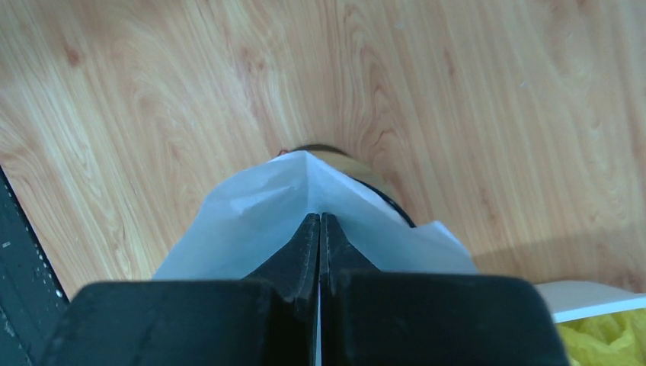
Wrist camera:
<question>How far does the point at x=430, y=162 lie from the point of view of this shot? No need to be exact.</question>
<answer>31 centimeters</answer>
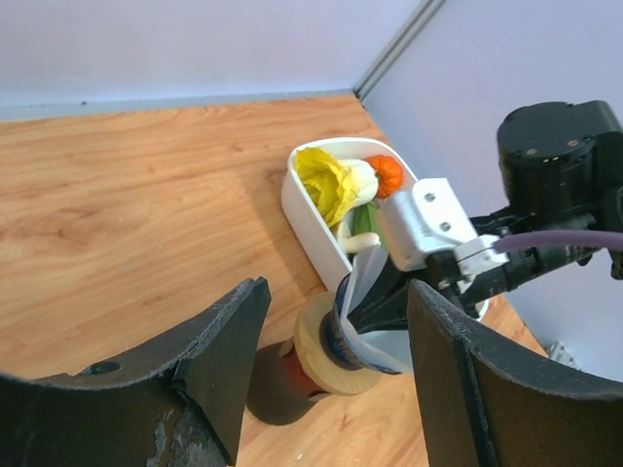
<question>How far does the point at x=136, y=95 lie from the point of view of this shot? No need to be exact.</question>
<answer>62 centimeters</answer>
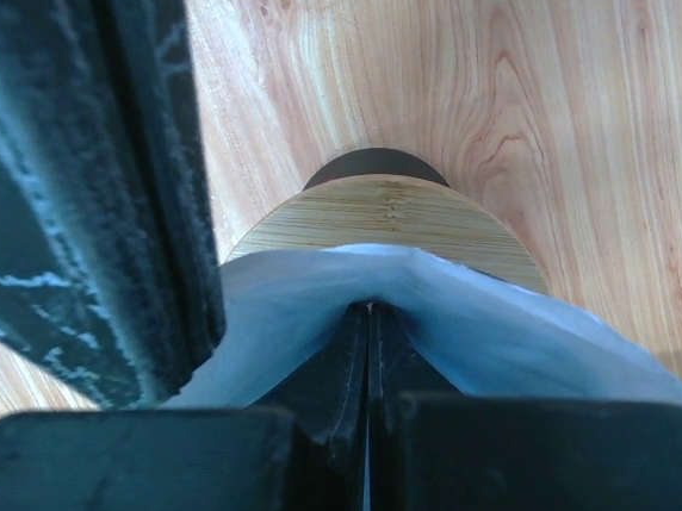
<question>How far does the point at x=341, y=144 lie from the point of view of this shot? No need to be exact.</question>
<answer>27 centimeters</answer>
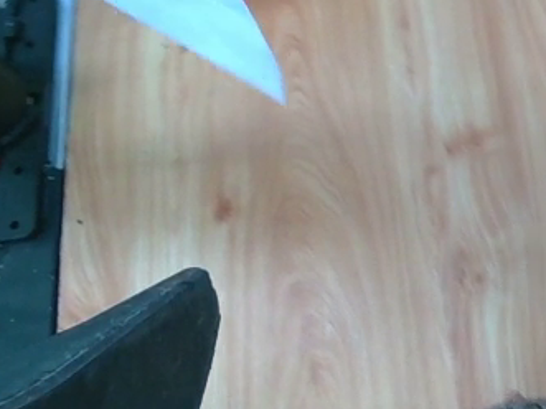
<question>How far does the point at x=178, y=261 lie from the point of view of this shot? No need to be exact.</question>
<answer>49 centimeters</answer>
